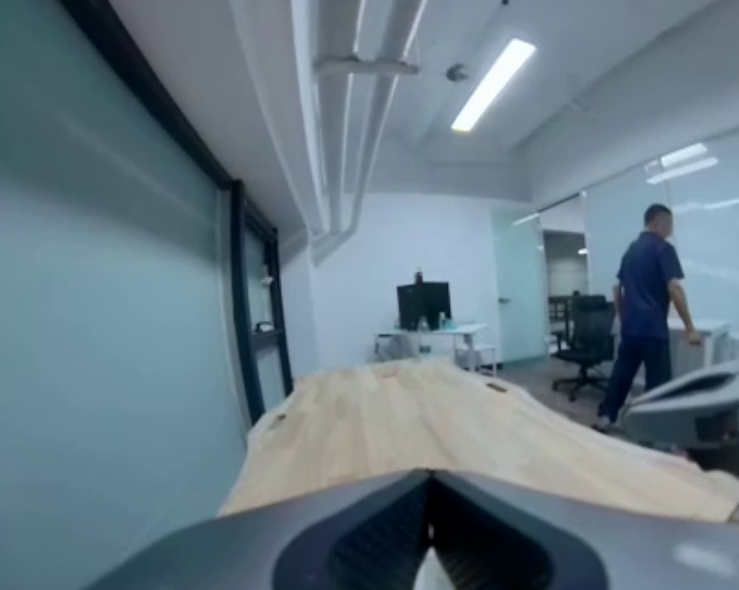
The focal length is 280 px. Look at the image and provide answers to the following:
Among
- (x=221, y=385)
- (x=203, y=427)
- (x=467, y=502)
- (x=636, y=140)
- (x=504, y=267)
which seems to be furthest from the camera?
(x=504, y=267)

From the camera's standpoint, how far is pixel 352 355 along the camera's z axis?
3.22 m

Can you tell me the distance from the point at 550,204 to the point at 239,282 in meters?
3.94

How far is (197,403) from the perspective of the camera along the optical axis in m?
0.97

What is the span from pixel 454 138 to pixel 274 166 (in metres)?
3.26

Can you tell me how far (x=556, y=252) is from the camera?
3.58m

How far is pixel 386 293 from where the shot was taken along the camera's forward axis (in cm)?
335.0

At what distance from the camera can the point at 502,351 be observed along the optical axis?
347.6cm

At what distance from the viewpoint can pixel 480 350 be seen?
10.284 ft

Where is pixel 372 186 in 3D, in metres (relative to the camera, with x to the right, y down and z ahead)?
(0.009, -1.362, 3.457)

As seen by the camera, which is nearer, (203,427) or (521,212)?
(203,427)

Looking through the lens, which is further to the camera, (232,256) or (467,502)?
(232,256)

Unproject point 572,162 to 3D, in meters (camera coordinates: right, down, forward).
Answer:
(2.489, -1.809, 2.844)

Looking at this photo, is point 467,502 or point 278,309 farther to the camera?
point 278,309

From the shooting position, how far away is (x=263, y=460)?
508mm

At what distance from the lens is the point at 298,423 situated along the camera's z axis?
69.7 cm

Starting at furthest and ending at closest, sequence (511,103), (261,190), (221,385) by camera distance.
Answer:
1. (511,103)
2. (261,190)
3. (221,385)

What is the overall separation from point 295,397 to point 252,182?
117.1cm

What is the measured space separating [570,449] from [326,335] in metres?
2.98

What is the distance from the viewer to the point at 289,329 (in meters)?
2.31

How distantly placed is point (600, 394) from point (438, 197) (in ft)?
10.02

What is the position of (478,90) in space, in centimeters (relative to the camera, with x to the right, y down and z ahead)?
(87.0, -184.5, 208.6)

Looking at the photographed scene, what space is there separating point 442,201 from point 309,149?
7.752 ft
